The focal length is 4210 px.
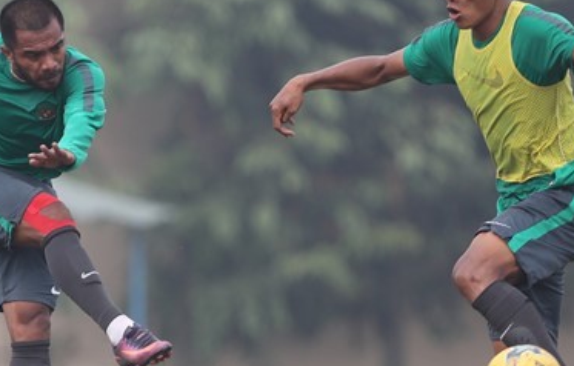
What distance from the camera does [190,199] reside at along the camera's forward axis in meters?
65.0

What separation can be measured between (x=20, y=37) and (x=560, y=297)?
2742 millimetres

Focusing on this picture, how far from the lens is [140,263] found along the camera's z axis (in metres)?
53.0

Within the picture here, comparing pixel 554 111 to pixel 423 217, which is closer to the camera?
pixel 554 111

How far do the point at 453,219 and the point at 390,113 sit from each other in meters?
2.45

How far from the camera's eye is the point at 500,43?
16967mm

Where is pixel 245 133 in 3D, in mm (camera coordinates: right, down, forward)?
(-649, -782, 65752)

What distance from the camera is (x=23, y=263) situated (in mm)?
17066

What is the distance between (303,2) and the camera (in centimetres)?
6527

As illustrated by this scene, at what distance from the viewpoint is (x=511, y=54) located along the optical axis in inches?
664

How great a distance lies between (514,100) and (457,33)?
2.27ft

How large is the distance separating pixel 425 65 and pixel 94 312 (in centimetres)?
224

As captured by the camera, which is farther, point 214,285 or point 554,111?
point 214,285

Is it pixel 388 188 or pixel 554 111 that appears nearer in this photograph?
pixel 554 111

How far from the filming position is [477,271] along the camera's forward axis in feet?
54.6

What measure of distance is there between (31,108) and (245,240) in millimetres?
47143

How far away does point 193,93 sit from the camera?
67.9 m

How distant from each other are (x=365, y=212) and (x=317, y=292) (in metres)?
1.90

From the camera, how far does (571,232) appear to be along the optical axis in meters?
16.9

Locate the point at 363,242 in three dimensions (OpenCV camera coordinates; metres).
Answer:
(1.15, 0.89, 62.92)

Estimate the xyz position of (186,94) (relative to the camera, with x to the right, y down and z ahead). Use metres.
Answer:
(-1.62, -1.43, 67.99)
